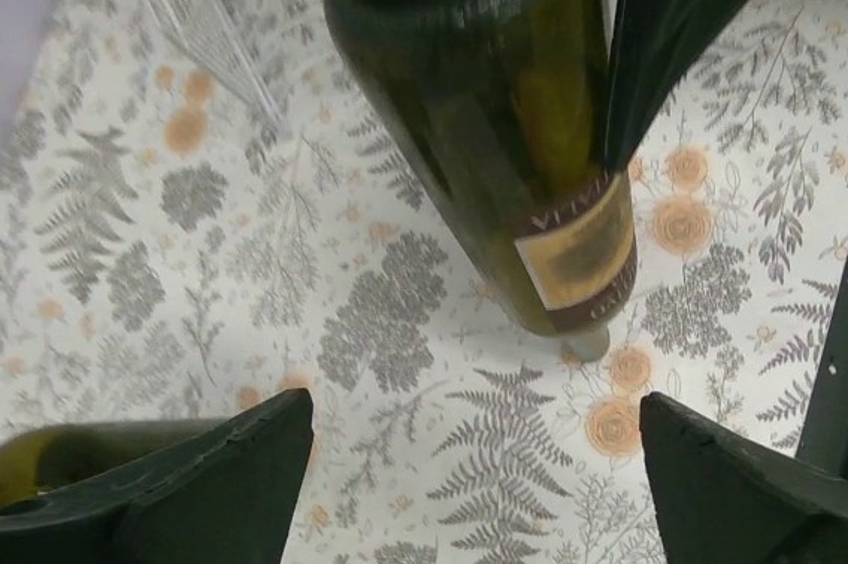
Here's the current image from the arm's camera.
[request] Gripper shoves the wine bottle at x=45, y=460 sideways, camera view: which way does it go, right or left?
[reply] left
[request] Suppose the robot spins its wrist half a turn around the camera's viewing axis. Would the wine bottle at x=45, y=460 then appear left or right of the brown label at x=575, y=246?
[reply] right
